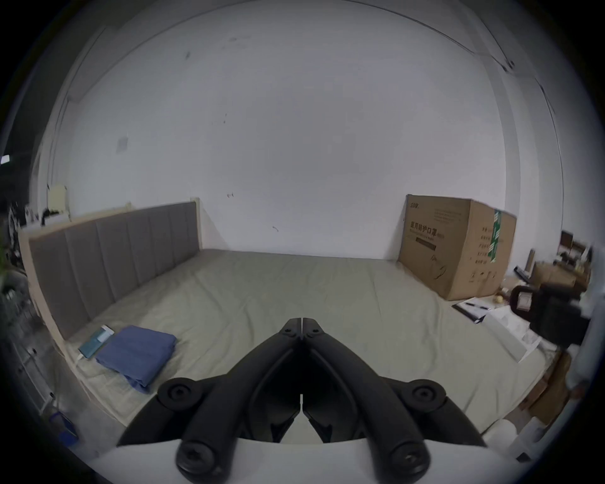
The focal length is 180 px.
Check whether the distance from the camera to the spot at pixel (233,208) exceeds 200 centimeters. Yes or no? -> no
